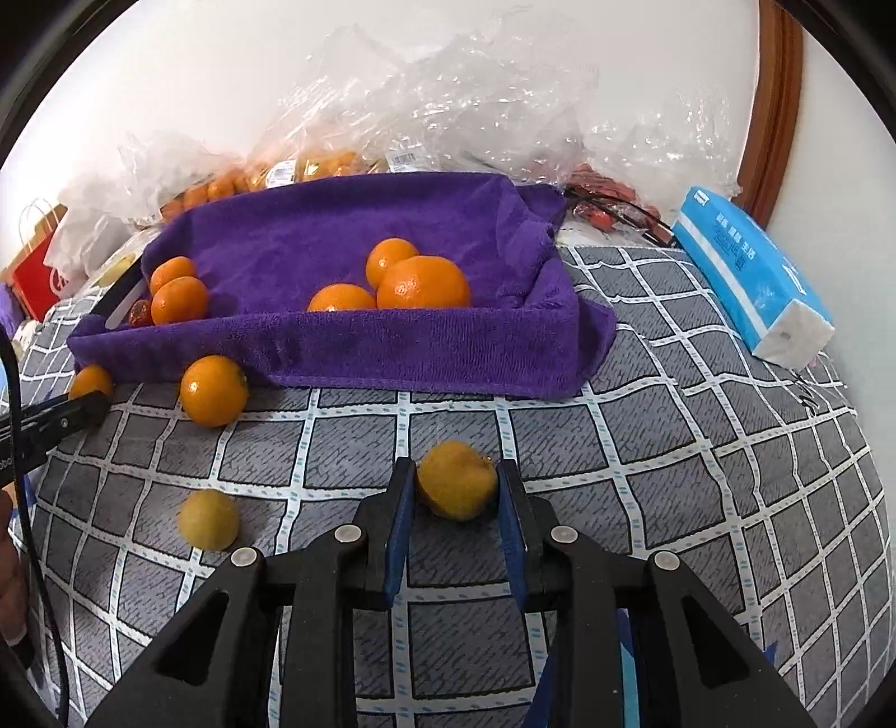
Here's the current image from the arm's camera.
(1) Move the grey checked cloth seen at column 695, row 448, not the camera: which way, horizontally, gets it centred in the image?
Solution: left
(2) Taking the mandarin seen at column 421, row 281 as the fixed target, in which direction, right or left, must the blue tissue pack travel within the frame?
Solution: left
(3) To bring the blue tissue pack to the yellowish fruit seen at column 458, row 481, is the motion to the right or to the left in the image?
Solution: left
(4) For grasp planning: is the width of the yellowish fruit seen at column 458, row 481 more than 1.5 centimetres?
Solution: yep
